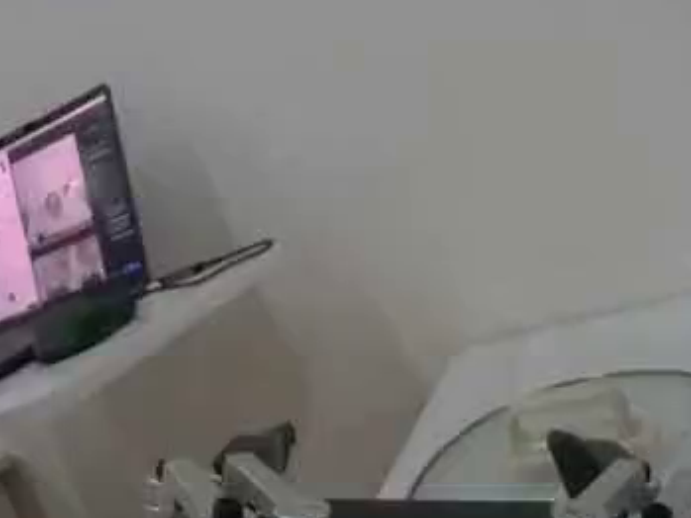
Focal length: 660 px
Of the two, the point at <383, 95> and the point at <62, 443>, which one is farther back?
The point at <62, 443>.
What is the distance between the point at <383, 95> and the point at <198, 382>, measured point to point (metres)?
About 0.540 m.
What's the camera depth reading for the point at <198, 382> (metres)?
About 1.038 m.
